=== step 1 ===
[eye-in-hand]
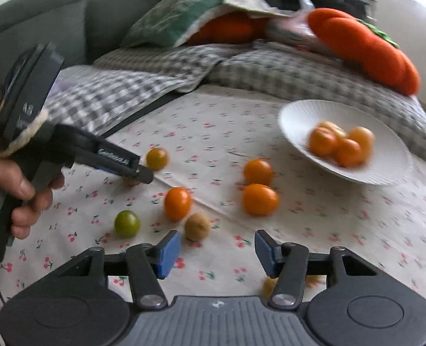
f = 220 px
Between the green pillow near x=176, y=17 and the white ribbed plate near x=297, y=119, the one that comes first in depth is the white ribbed plate.
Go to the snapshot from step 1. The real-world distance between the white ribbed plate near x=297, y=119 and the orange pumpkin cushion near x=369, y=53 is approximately 30.2 cm.
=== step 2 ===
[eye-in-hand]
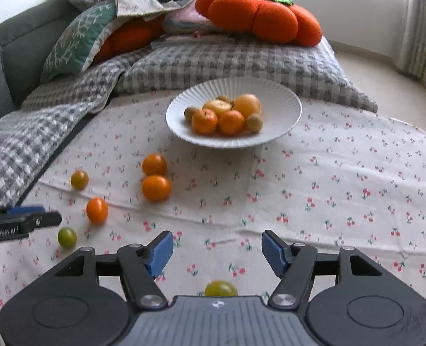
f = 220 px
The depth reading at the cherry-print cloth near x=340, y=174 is 27.8 cm.
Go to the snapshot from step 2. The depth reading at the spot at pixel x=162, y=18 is 62.0 cm.
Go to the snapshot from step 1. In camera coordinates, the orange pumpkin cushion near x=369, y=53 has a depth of 36.4 cm.
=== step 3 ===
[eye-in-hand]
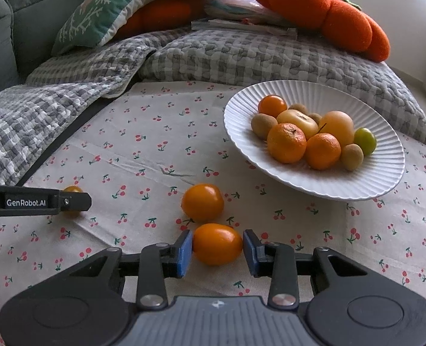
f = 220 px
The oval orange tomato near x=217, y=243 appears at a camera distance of 13.6 cm.
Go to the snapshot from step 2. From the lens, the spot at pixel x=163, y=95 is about 47.6 cm away.
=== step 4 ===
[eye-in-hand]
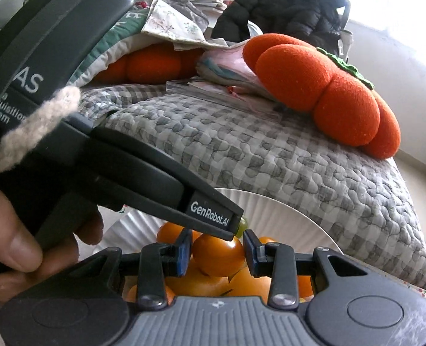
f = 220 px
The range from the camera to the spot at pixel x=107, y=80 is 47.8 cm.
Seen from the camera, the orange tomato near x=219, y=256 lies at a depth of 11.7 cm.
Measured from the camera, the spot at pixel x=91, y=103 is 35.7 cm away.
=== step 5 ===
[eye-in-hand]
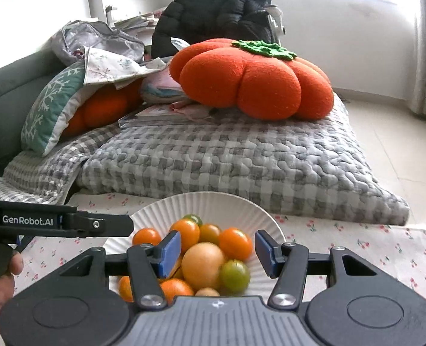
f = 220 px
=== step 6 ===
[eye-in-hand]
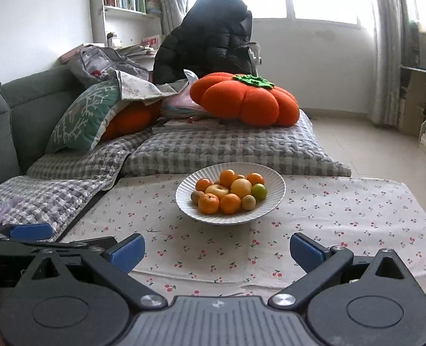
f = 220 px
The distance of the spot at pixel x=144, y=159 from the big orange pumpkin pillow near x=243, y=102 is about 32.1 cm.
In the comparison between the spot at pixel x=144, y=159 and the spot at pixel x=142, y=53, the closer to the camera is the spot at pixel x=144, y=159.
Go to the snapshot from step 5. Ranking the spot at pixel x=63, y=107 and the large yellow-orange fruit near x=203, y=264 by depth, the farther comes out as the spot at pixel x=63, y=107.
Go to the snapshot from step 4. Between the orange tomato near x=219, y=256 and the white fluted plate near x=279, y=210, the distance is 11.9 cm.
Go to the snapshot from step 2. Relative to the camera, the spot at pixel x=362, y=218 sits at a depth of 22.7 cm.
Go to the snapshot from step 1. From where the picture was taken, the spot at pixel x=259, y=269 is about 18.7 cm away.
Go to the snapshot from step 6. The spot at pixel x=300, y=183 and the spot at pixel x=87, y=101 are 71.0 cm apart.
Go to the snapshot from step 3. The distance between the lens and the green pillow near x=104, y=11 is 36.9 cm.
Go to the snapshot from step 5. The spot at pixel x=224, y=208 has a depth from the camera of 27.6 cm.
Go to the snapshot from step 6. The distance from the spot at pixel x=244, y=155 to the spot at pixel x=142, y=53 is 129.3 cm.
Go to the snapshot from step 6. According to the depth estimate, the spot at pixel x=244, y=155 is 55.0 cm from the camera.
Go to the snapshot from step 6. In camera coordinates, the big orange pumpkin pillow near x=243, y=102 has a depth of 61.2 cm.
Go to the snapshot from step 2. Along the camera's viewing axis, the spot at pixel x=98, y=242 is 24.7 cm out.
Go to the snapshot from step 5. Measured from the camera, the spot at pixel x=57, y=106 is 44.9 cm away.
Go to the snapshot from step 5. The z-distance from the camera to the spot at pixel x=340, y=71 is 171.7 cm.
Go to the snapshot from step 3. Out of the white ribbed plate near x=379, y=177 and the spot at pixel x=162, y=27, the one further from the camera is the spot at pixel x=162, y=27.
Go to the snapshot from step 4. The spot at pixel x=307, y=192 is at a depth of 24.3 cm.
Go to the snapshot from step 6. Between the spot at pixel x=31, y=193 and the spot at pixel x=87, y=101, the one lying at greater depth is the spot at pixel x=87, y=101.
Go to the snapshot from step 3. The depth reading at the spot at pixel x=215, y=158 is 24.9 cm.
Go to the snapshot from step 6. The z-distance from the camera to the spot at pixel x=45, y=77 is 81.7 cm.
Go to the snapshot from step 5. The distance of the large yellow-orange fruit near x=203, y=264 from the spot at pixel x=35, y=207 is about 15.0 cm.
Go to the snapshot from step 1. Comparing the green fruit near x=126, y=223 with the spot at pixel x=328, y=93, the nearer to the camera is the green fruit near x=126, y=223.
